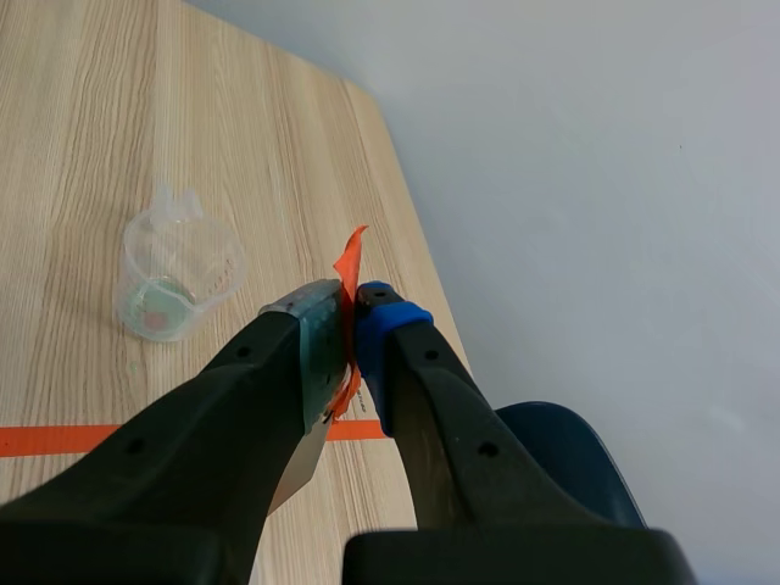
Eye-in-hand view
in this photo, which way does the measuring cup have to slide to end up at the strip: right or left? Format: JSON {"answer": "left"}
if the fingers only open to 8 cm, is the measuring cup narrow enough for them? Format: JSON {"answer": false}
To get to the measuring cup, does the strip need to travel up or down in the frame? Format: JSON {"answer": "up"}
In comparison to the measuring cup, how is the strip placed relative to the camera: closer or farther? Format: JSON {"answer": "closer"}
